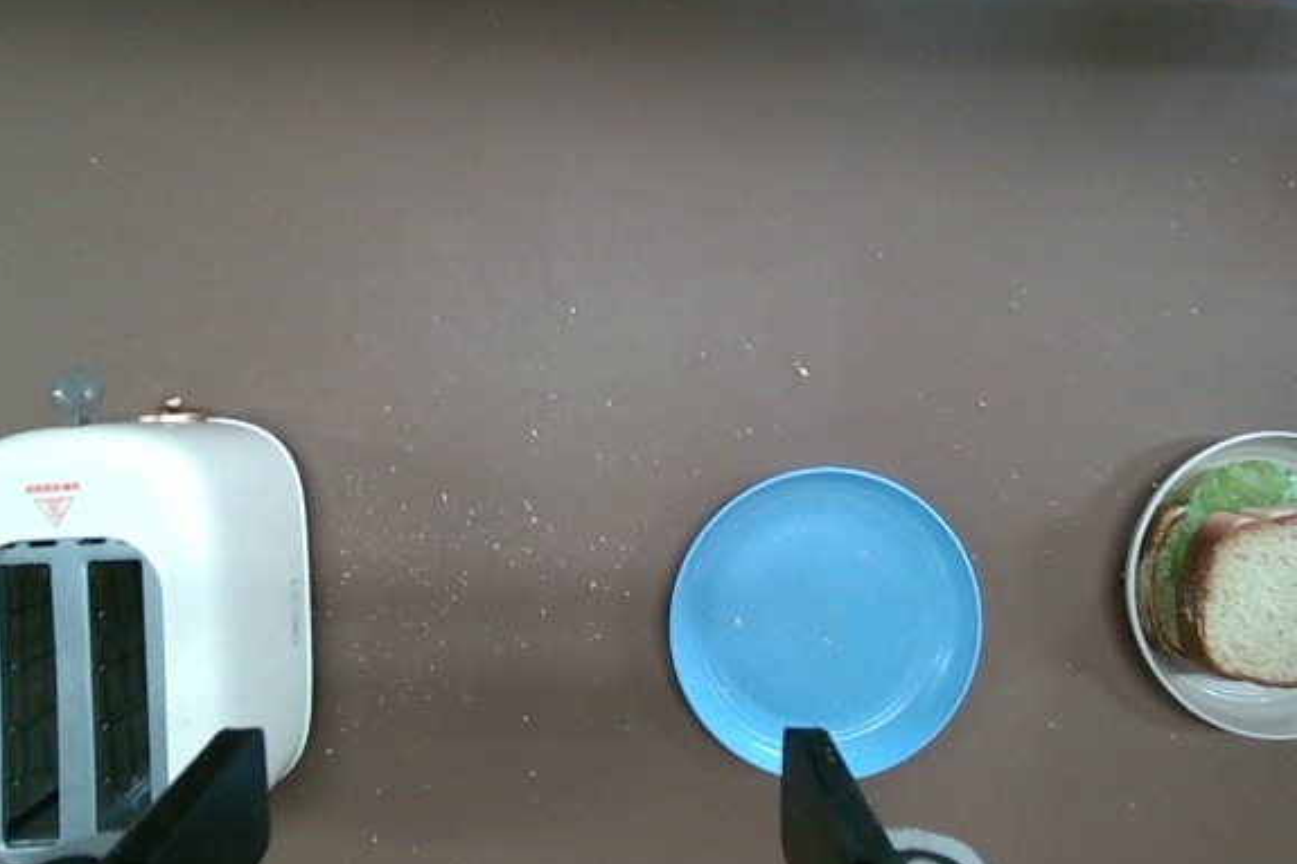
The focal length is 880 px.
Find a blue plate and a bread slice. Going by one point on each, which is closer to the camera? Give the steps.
Blue plate: pixel (828, 596), depth ~ 56.3 cm
Bread slice: pixel (1239, 569), depth ~ 51.1 cm
Compare the depths: 51.1 < 56.3
Closer: bread slice
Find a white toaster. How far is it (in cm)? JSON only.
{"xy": [120, 580], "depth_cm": 41.1}
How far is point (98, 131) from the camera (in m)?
0.55
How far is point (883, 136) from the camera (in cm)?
57.3
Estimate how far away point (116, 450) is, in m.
0.39
